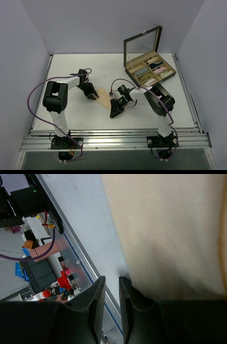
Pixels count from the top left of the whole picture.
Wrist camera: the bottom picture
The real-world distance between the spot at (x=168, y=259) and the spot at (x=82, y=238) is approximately 17 cm.
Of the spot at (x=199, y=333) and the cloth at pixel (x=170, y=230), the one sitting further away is the cloth at pixel (x=170, y=230).
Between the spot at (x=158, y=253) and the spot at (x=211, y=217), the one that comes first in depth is the spot at (x=211, y=217).
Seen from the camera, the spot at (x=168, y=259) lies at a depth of 7 cm.
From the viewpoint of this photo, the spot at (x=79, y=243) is 27 cm away.
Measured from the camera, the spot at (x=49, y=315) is 3 cm away.
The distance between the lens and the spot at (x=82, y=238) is 22 cm.
